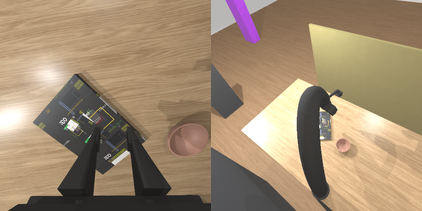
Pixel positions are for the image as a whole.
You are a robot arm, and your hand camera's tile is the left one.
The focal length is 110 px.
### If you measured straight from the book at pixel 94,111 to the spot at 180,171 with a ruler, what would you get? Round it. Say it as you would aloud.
Twenty-seven centimetres.

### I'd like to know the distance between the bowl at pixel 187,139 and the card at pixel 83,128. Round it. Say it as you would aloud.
Twenty-four centimetres.

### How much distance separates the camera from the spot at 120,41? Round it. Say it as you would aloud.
Nineteen centimetres.

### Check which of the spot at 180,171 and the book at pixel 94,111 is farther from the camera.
The spot at 180,171.

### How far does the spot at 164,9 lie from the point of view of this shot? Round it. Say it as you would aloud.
Seventeen centimetres.

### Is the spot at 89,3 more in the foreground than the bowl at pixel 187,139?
Yes.

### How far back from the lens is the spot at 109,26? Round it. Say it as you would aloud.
Eighteen centimetres.

